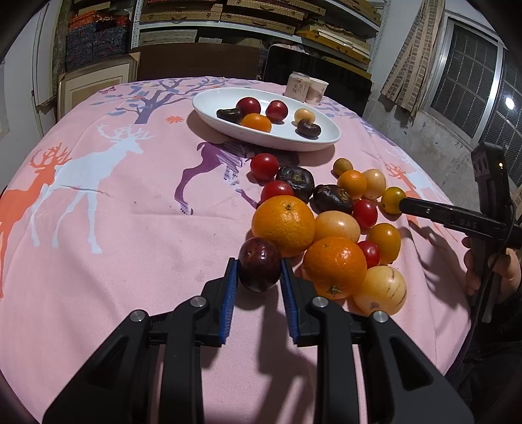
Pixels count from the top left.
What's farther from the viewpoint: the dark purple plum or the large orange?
the large orange
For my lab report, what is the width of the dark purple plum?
0.023 m
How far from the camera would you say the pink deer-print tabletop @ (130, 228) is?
0.137 m
